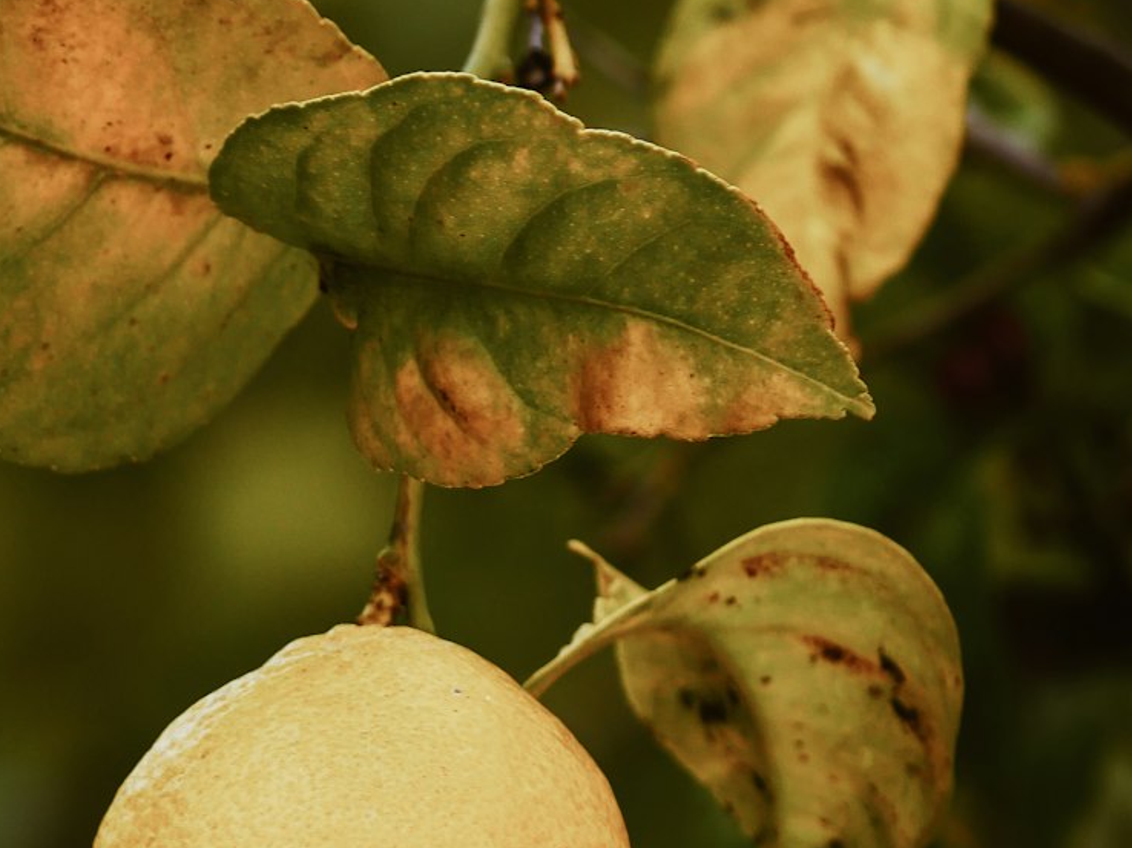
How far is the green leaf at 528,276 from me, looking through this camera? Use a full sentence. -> Seen from the camera, the green leaf at 528,276 lies at a depth of 39.5 cm.
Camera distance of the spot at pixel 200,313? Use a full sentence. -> Looking through the camera, the spot at pixel 200,313 is about 43.7 cm away.
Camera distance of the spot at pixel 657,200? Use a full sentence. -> Judging by eye, the spot at pixel 657,200 is 38.0 cm from the camera.
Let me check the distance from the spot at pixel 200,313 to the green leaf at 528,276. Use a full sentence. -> The 3D distance between the spot at pixel 200,313 and the green leaf at 528,276 comes to 5.6 cm.
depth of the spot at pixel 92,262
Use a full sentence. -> The camera sees the spot at pixel 92,262 at a depth of 42.6 cm.
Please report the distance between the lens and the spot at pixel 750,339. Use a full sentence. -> The distance from the camera to the spot at pixel 750,339 is 38.3 cm.
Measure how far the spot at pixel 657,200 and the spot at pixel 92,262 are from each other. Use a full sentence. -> The distance of the spot at pixel 657,200 from the spot at pixel 92,262 is about 7.7 cm.
